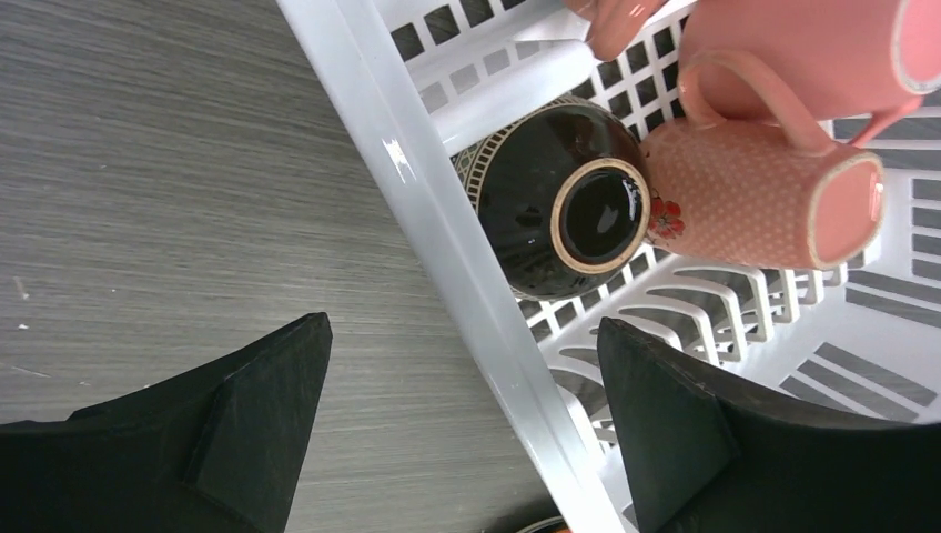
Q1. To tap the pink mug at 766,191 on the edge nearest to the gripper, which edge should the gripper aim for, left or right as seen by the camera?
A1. left

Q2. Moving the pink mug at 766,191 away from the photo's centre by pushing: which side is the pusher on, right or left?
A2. left

